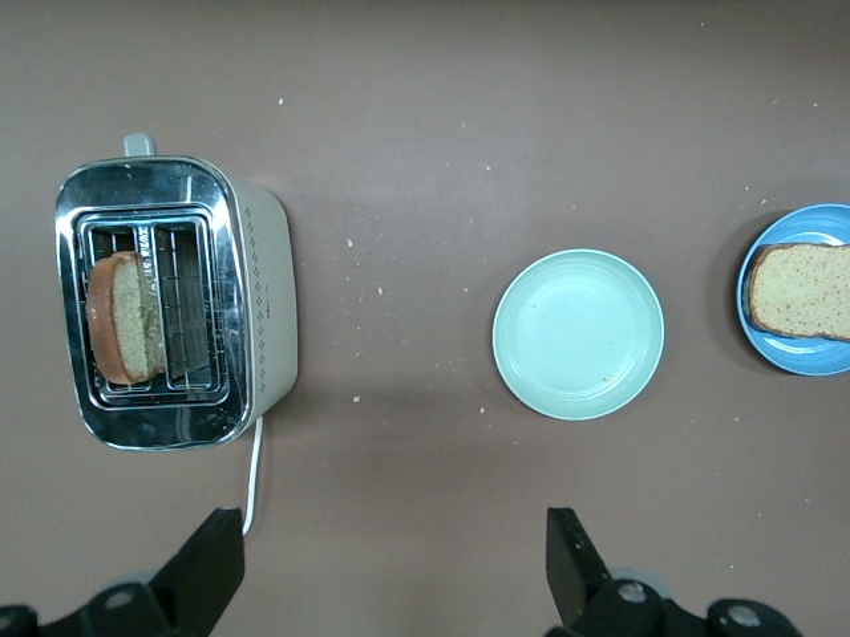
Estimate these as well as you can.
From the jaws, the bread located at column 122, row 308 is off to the left as seen in the photo.
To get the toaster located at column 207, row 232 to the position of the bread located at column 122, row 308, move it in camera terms 5 cm left, 6 cm down and 3 cm back.
